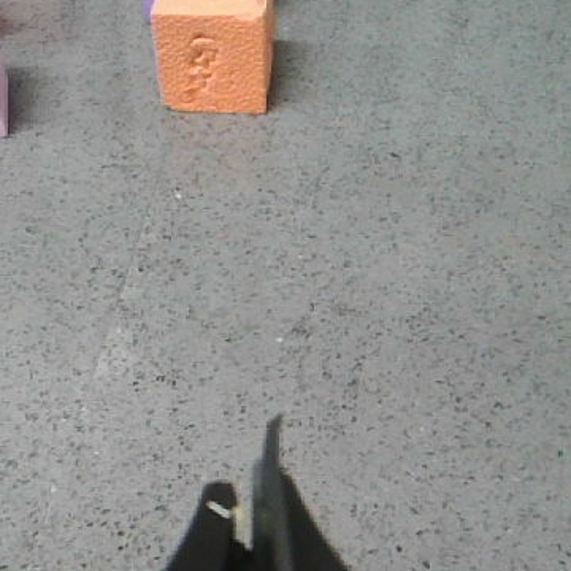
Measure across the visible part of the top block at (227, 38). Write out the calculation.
Real size ≈ 6.3 cm
Edges: (154, 38), (272, 38)
Size in pixels = 272 − 154 = 118 px
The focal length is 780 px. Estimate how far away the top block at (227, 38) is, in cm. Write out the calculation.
Depth = focal length × real size / size in pixels = 780 × 6.3 / 118 = 41.6 cm
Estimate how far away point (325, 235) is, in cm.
38.0
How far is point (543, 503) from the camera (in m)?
0.283
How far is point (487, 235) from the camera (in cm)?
37.6
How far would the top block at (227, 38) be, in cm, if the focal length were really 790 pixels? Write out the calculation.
Depth = focal length × real size / size in pixels = 790 × 6.3 / 118 = 42.2 cm
